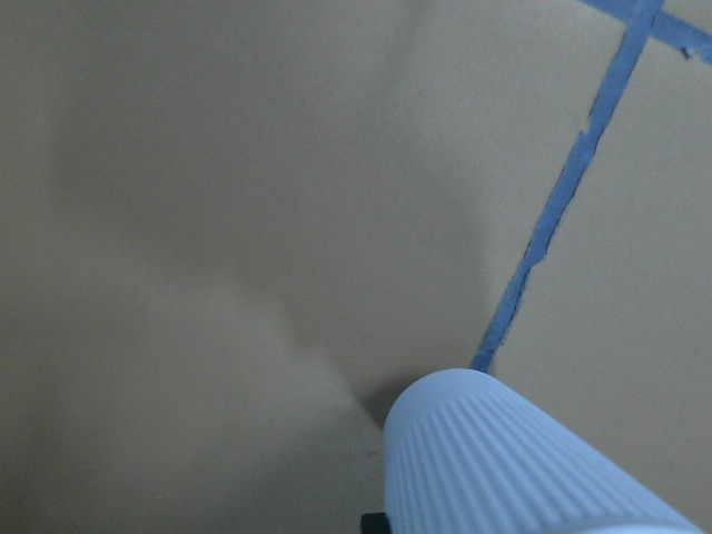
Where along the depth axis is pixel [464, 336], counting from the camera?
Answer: 0.215 metres
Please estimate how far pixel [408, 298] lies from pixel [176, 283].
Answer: 0.092 metres
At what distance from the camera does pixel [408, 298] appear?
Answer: 0.210 metres
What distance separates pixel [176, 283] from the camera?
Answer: 0.200 metres
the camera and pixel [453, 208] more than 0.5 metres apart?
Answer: nope
